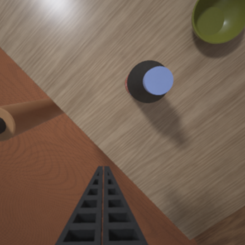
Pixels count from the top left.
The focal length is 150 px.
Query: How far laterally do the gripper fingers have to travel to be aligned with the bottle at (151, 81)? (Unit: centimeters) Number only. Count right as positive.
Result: +5.2
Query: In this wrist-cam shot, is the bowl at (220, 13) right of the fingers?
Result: Yes
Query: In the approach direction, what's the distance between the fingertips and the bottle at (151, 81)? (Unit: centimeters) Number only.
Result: 7.2
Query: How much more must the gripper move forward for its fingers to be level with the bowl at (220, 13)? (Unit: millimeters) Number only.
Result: 284
